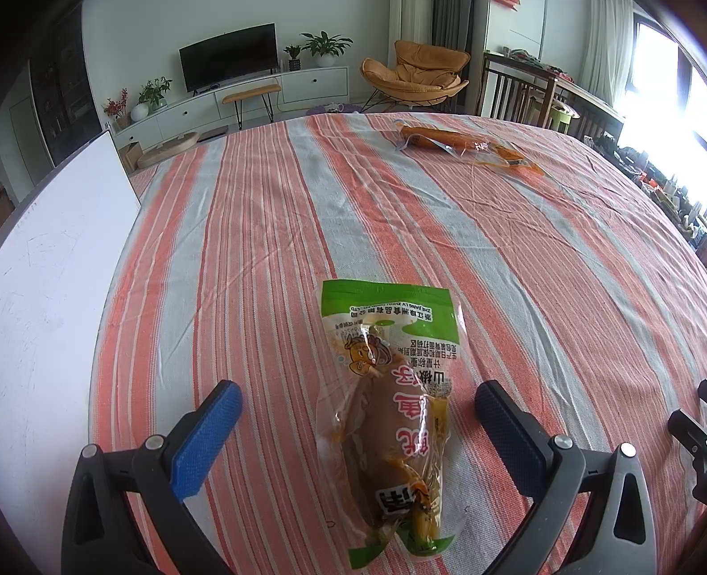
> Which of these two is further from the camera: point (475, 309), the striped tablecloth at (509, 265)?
striped tablecloth at (509, 265)
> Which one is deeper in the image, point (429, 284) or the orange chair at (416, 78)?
orange chair at (416, 78)
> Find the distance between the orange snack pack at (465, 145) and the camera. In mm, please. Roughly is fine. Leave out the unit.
251
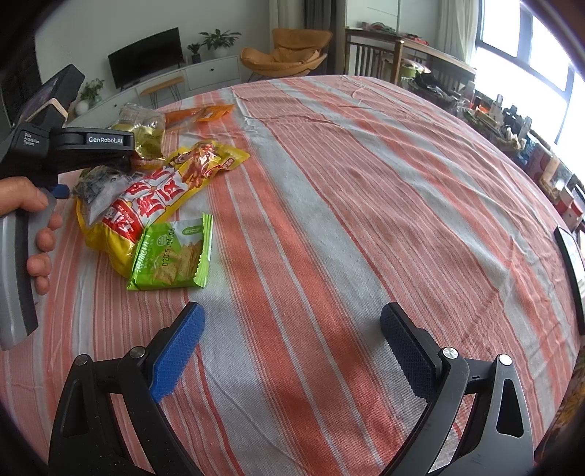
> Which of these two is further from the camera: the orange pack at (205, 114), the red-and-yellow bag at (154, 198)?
orange pack
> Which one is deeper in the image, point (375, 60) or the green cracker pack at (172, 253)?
point (375, 60)
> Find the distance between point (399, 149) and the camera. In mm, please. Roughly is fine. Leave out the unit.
215
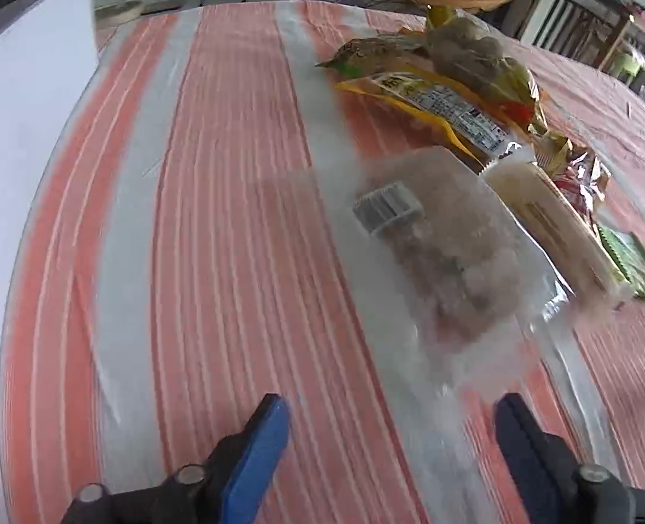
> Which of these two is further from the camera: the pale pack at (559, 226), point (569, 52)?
point (569, 52)
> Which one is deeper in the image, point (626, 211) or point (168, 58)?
point (168, 58)
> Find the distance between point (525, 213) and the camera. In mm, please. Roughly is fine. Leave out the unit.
161
